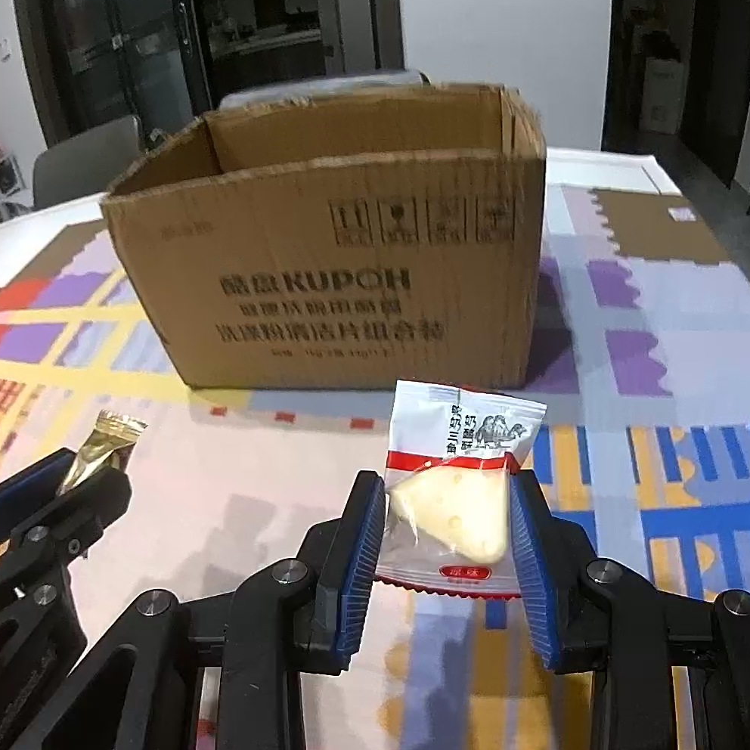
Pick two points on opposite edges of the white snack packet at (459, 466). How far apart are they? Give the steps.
Actual size ~ 5.2 cm
Endpoints: (442, 592), (471, 390)
Size in pixels = sqrt((471 - 442)**2 + (592 - 390)**2) = 204 px
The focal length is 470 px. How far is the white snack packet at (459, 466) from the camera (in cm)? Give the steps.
Depth = focal length * actual size / size in pixels = 470 * 5.2 / 204 = 12.0 cm
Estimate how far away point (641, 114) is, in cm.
286.1
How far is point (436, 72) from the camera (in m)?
1.159
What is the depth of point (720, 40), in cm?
202.9
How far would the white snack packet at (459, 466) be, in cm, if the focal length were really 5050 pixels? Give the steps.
Depth = focal length * actual size / size in pixels = 5050 * 5.2 / 204 = 128.7 cm
